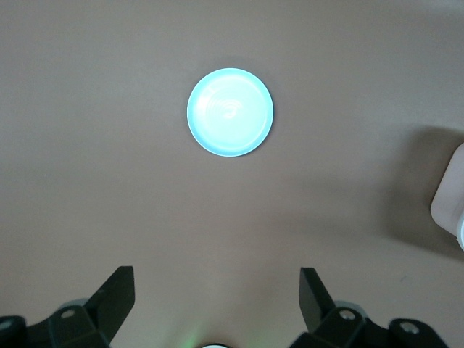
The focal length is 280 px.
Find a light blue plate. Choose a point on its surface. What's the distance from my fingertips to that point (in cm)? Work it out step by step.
Where the fingertips would meet: at (216, 283), depth ≈ 16.4 cm
Light blue plate: at (229, 108), depth ≈ 60.6 cm
Forward = object depth - fingertip depth = 60.6 - 16.4 = 44.2 cm
Right of the fingertips ≈ 0.0 cm
Down from the fingertips ≈ -21.1 cm
Total distance = √(forward² + right² + down²) = √(44.2² + 0.0² + (-21.1)²) = 49.0 cm
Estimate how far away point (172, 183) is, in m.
0.655
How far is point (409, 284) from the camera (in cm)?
63.1
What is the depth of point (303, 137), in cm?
60.8
